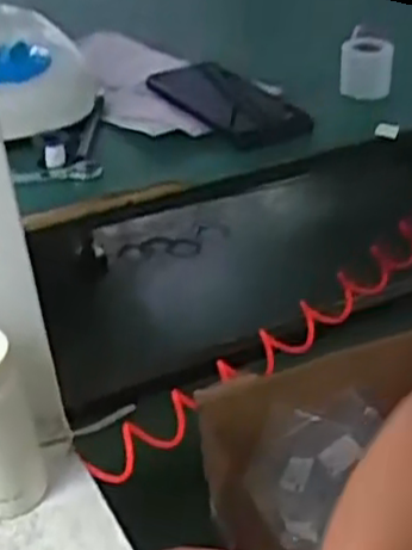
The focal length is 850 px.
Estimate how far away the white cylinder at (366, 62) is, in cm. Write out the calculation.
Edges: (362, 25), (362, 101)
Actual size ≈ 7.6 cm
Size in the image = 101 - 25 = 76 px
Depth = focal length · actual size / size in the image = 850 · 7.6 / 76 = 85.0 cm
